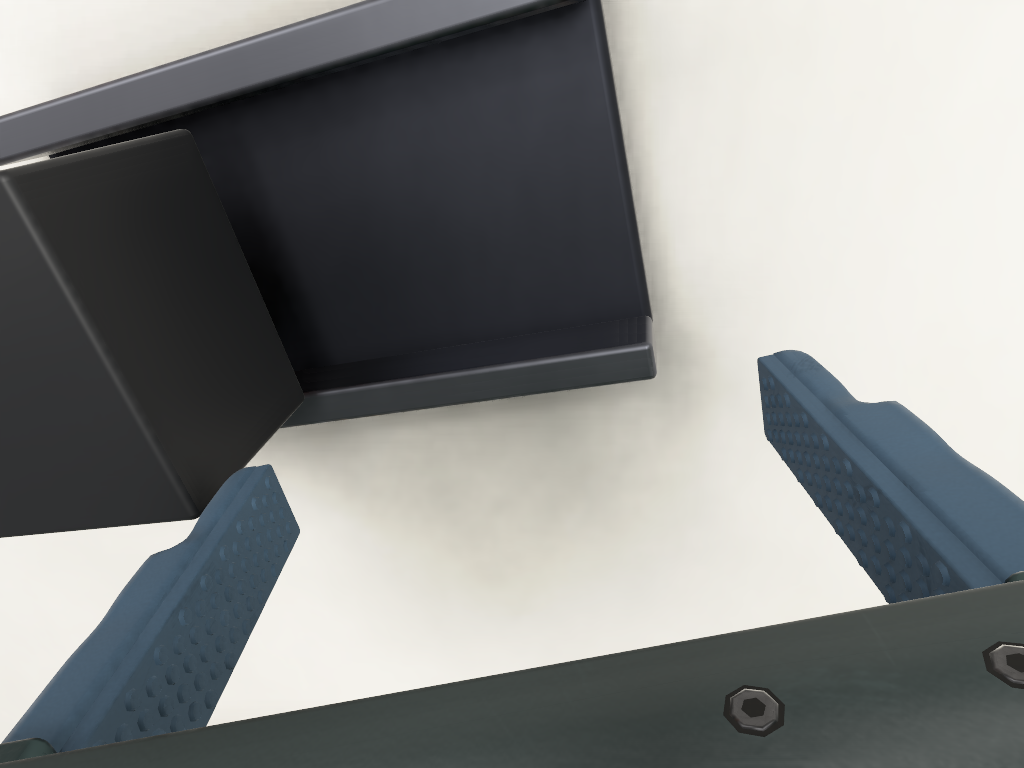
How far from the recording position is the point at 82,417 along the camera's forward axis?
0.139m

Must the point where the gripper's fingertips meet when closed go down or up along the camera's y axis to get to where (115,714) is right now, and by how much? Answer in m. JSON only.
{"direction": "down", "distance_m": 0.031}

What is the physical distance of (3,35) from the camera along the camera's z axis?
207 mm

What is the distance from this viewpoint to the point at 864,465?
3.95 inches

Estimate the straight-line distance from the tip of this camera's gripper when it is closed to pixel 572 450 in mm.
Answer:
94

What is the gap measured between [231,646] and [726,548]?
18.6 centimetres

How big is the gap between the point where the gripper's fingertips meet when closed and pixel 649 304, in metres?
0.077

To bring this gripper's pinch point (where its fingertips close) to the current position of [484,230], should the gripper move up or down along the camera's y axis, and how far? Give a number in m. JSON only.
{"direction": "up", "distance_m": 0.061}

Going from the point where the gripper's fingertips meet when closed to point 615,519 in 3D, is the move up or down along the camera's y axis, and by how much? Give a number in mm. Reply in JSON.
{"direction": "down", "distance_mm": 37}

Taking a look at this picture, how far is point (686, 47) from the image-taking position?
0.176 m

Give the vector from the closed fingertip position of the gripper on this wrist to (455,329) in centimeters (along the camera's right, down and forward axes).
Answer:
(-1.9, -3.3, 6.4)

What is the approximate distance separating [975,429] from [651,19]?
0.162 metres

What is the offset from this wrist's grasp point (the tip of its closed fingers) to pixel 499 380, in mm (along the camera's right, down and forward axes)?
(-4, -16, 45)

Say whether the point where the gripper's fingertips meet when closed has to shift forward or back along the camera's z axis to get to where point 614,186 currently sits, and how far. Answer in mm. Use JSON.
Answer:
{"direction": "forward", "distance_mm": 34}

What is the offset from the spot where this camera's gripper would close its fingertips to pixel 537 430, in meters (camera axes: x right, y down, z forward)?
(0.009, 0.002, 0.089)

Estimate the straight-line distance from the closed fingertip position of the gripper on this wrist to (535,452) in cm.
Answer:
9.5

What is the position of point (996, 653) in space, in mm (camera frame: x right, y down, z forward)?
(39, 22, 53)

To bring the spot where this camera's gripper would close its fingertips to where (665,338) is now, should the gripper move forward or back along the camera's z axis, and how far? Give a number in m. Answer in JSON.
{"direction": "forward", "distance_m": 0.064}

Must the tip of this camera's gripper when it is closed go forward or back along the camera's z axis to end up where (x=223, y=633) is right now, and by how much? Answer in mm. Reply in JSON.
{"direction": "back", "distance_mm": 31}

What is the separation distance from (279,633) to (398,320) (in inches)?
7.57
